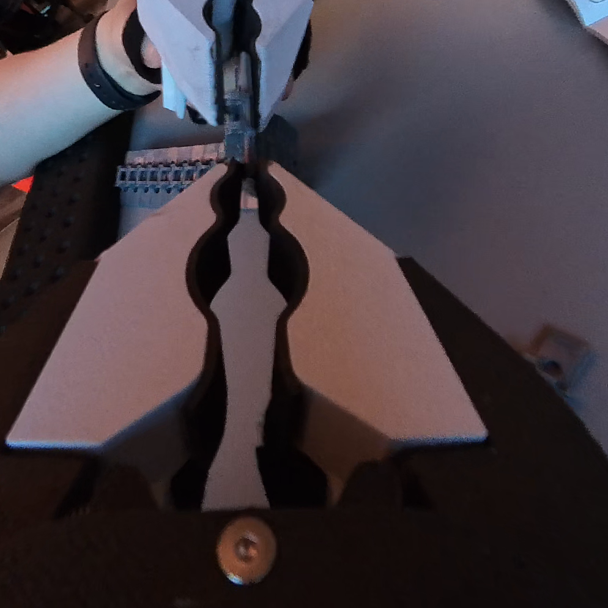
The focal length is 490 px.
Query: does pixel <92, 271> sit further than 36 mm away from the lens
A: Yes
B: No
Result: A
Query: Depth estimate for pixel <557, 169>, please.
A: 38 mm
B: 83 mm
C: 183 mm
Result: C
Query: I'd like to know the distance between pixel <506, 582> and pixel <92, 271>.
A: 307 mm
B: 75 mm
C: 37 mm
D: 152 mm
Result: B
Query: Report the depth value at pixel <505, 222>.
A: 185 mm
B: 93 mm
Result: A
